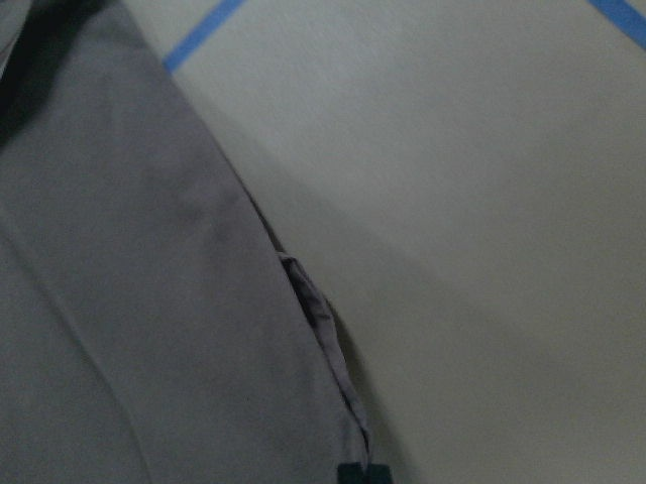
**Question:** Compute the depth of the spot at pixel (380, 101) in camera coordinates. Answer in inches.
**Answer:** 8.6 inches.

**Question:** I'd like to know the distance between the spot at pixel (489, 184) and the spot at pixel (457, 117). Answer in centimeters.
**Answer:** 3.3 centimeters.

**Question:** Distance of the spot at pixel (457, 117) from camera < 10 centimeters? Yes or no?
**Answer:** No.

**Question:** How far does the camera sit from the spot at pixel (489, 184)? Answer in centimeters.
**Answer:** 20.5 centimeters.

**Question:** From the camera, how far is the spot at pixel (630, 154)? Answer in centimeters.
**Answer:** 19.3 centimeters.

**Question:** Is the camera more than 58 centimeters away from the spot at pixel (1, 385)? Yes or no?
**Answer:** No.

